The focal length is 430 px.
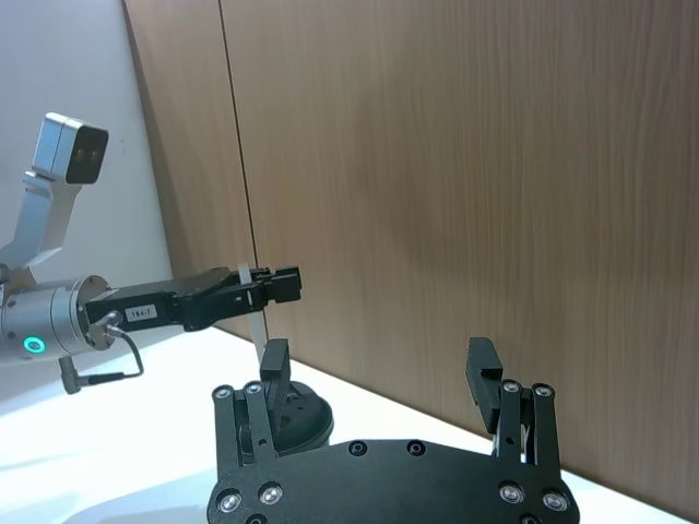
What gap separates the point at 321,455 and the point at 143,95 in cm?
90.6

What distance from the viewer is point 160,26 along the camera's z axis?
0.718 metres

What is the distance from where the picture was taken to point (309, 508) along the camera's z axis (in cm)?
10.2

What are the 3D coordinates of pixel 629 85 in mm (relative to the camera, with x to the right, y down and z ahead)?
(180, -113, 271)

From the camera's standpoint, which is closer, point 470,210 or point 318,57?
point 470,210

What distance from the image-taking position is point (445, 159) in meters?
0.386

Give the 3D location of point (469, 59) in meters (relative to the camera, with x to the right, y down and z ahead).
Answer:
(0.099, -0.165, 0.346)

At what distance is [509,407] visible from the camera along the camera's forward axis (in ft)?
0.440

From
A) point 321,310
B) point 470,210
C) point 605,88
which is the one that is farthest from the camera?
point 321,310

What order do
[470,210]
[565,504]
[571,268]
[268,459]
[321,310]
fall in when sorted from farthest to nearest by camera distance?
[321,310] → [470,210] → [571,268] → [268,459] → [565,504]

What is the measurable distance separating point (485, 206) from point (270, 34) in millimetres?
349

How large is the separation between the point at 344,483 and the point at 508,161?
0.991ft

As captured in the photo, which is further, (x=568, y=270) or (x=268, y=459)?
(x=568, y=270)

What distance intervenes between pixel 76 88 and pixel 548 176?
0.819 m

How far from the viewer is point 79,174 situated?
0.302 m

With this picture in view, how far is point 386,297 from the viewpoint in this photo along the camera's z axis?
488 millimetres

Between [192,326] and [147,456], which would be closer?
[192,326]

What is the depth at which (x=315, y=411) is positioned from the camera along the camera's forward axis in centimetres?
33.5

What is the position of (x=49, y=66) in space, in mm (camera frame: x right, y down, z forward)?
(-515, -341, 738)

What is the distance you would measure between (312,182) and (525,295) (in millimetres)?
288

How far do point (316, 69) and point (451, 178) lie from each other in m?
0.211

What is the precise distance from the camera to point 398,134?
418 millimetres

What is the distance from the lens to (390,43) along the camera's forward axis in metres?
0.398
